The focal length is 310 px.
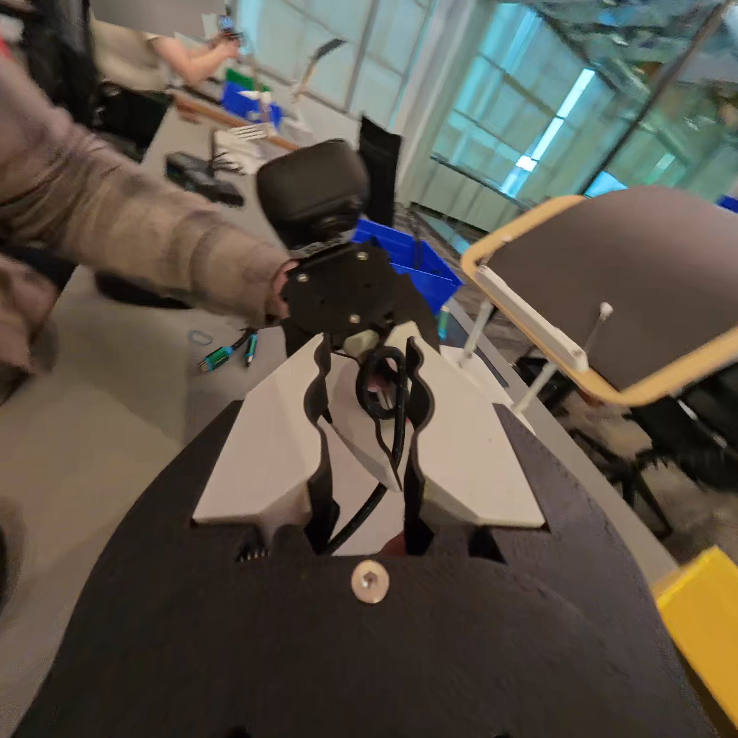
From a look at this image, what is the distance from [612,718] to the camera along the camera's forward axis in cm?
3.8

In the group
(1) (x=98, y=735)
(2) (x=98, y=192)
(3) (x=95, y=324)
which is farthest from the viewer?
(3) (x=95, y=324)

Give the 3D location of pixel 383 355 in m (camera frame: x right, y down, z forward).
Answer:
(0.007, -0.007, 0.157)

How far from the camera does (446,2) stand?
155.97 inches

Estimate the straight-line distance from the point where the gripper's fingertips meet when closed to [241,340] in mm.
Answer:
284

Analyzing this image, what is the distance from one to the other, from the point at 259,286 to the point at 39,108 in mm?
219

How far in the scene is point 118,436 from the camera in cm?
27.1

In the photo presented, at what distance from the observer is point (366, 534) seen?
296 millimetres

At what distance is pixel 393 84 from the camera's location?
4435 mm

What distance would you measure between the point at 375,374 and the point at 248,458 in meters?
0.130

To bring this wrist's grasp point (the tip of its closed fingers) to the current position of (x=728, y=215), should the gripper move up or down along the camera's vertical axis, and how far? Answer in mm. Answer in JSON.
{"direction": "up", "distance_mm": 225}

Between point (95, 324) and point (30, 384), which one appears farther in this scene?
point (95, 324)

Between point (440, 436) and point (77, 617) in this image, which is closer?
point (77, 617)

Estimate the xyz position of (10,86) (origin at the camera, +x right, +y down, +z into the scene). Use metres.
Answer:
(-0.266, -0.209, 0.230)

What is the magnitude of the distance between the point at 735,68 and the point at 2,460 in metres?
5.039

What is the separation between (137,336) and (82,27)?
1.747 meters

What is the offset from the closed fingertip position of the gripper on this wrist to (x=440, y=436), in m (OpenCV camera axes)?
(0.018, 0.033, -0.071)

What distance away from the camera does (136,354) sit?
0.338m

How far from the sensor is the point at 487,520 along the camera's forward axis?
0.063m

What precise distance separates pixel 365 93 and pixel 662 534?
577.5cm

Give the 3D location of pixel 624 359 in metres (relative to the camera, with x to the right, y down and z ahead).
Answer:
(0.303, -0.012, 0.368)

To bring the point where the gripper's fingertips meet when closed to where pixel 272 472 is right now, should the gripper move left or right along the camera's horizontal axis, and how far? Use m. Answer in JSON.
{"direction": "left", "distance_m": 0.023}

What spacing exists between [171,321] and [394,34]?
5.729 m

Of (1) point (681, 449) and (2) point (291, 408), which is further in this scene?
(1) point (681, 449)

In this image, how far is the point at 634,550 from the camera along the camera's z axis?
1.412 feet

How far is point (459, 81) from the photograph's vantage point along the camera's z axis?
428.4cm

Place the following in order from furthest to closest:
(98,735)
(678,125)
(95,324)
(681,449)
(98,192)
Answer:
(678,125)
(681,449)
(95,324)
(98,192)
(98,735)
